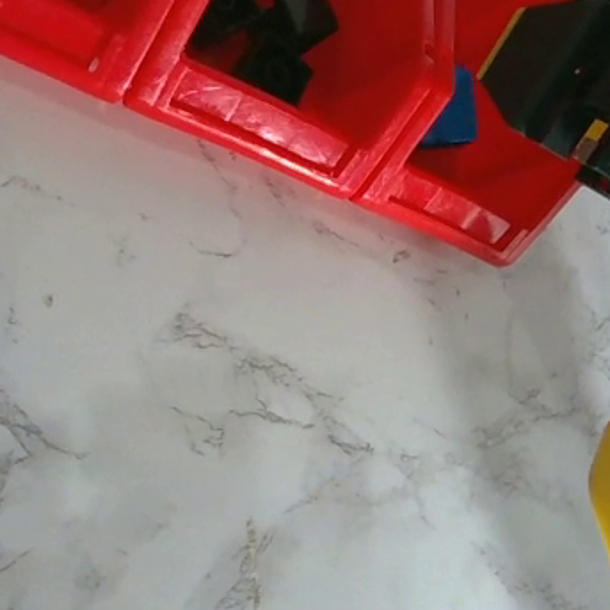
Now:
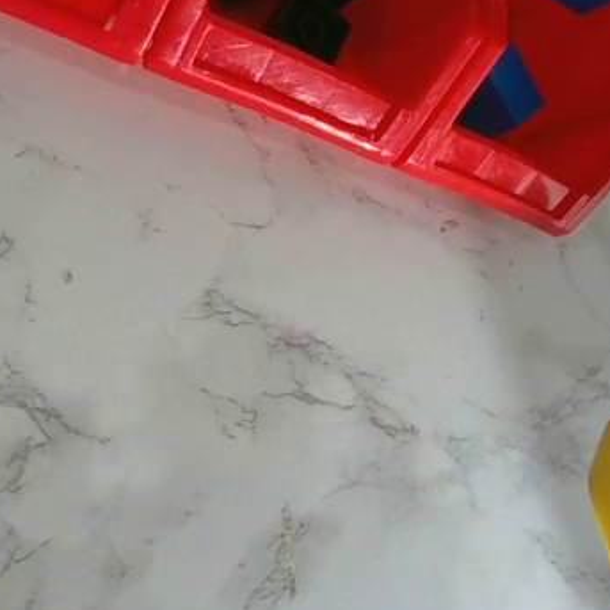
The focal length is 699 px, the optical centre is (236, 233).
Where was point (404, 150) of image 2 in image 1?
[361, 186]
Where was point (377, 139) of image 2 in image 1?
[337, 176]
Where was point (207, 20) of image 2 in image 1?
[183, 64]
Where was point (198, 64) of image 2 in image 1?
[174, 104]
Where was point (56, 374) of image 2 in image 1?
[36, 392]
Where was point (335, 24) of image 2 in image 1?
[298, 69]
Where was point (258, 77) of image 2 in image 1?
[229, 117]
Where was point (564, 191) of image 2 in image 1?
[505, 225]
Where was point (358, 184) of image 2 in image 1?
[318, 216]
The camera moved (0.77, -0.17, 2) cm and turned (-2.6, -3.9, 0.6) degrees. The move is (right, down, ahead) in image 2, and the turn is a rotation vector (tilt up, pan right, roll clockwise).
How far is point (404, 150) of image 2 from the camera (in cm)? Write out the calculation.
Match in image 1: (361, 186)
Lens distortion: small
Corrected for the turn = (361, 186) rotated by (2.6, 3.9, -0.6) degrees = (411, 151)
Shift in x = 411 - 404 = 7 px, too small to triangulate
Estimated depth: about 30.4 cm
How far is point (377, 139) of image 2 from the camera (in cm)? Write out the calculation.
Match in image 1: (337, 176)
Lens distortion: small
Corrected for the turn = (337, 176) rotated by (2.6, 3.9, -0.6) degrees = (386, 142)
Shift in x = 386 - 377 = 9 px, too small to triangulate
Estimated depth: about 29.5 cm
